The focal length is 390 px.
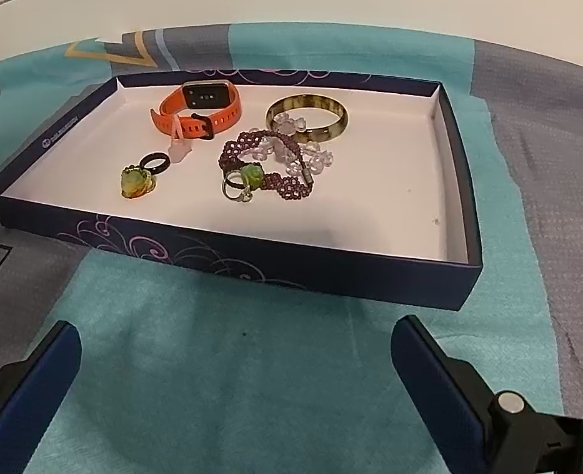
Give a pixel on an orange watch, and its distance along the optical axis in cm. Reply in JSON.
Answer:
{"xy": [197, 100], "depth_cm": 30.1}

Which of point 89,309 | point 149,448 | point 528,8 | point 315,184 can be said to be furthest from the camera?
point 528,8

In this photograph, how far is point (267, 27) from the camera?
0.35 meters

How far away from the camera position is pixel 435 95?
26.9 cm

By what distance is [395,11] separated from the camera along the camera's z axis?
321 millimetres

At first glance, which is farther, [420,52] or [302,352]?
[420,52]

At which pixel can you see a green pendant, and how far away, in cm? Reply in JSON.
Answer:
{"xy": [138, 182], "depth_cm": 22.4}

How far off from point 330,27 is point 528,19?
0.21 meters

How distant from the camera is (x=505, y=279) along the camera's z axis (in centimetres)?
17.4

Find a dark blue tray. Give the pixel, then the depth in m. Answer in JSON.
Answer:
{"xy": [232, 259], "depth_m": 0.172}

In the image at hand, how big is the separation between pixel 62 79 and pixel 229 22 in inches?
9.96

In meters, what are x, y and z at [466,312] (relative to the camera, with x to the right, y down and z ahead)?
(0.082, 0.035, 0.163)

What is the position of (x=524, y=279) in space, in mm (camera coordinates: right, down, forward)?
(122, 23, 173)

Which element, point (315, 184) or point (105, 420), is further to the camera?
point (315, 184)

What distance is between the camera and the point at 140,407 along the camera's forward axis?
0.450ft

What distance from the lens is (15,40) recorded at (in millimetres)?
417

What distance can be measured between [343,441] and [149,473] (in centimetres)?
7.3

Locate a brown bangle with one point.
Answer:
(308, 112)

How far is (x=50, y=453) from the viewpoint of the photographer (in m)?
0.12

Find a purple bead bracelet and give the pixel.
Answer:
(270, 166)

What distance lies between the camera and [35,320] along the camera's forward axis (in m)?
0.16

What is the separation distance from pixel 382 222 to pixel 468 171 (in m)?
0.06
